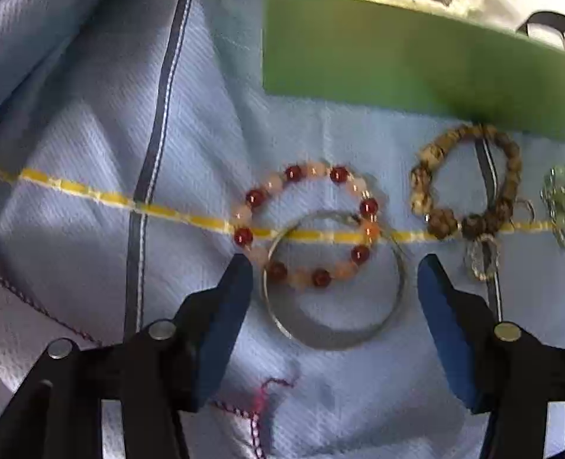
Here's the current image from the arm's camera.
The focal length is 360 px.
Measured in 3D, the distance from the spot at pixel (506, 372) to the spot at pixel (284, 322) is 0.09 m.
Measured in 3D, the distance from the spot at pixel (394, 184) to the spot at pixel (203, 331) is 0.11 m.
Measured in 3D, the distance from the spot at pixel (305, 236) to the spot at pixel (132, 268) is 0.07 m.
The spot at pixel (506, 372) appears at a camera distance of 0.06 m.
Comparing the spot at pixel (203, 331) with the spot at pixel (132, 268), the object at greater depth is the spot at pixel (132, 268).
